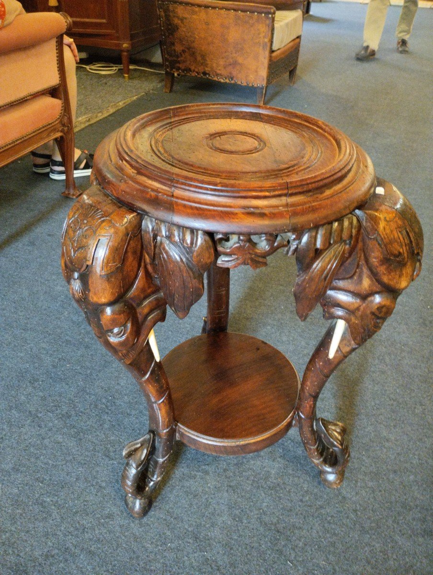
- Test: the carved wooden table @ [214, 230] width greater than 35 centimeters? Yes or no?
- Yes.
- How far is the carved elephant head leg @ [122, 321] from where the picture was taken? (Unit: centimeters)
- Roughly 123.5 centimeters from the viewpoint.
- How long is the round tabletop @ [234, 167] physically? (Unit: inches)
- It's 18.6 inches long.
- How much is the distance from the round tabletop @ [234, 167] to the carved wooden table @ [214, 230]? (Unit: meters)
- About 0.136 meters apart.
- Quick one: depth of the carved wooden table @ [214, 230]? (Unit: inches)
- Its depth is about 46.0 inches.
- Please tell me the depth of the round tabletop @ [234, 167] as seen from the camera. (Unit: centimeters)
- Estimated at 123.8 centimeters.
